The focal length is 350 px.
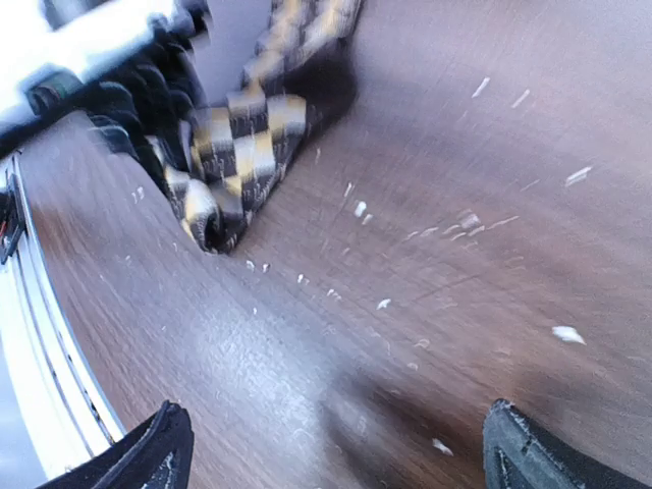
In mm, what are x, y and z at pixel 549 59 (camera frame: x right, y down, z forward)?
(117, -98, 142)

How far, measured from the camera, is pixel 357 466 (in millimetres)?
119

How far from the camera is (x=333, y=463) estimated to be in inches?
4.82

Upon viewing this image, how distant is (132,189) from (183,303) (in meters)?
0.114

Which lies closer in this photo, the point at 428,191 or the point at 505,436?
the point at 505,436

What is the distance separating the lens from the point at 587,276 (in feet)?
0.358

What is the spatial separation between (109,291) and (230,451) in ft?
0.463

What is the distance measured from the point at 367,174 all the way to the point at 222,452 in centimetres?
15.1

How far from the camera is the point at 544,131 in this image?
13.3cm

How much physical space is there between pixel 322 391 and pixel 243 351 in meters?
0.043

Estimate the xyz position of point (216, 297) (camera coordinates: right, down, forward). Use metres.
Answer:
(-0.059, 0.028, 0.168)

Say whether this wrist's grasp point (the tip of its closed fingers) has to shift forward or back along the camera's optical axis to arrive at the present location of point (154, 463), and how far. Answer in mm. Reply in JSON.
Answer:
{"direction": "back", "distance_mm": 21}

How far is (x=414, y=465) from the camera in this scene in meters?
0.111

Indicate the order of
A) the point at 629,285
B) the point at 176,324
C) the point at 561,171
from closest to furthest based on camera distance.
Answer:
the point at 629,285, the point at 561,171, the point at 176,324

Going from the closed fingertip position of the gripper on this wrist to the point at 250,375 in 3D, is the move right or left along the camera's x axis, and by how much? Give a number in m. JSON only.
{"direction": "left", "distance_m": 0.039}

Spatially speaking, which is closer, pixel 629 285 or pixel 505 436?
pixel 505 436

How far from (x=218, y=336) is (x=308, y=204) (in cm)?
7.9

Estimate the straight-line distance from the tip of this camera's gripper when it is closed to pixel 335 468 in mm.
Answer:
48

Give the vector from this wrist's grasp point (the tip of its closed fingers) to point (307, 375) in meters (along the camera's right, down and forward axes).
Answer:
(-0.012, 0.002, 0.047)

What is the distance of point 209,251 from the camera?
0.171 metres

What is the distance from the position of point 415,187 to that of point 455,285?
0.154ft

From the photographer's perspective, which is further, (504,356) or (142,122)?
(142,122)

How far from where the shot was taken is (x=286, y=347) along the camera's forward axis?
0.146 m

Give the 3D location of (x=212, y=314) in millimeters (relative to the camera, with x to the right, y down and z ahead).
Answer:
(-60, 37, 166)

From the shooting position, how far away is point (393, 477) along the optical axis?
0.112 m

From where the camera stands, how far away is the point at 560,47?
5.56 inches

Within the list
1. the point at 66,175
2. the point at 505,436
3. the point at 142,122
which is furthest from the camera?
the point at 66,175
